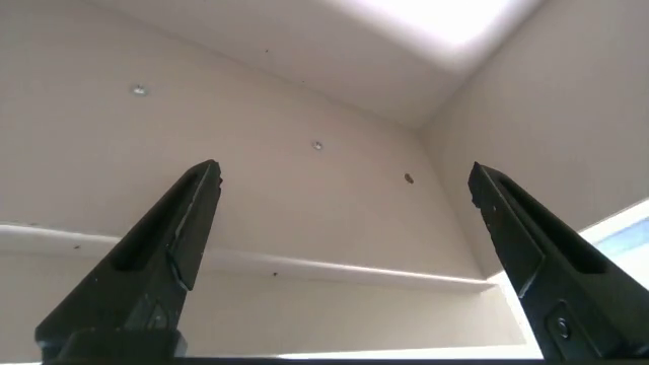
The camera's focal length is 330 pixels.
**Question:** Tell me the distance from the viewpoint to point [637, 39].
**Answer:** The depth is 0.168m.

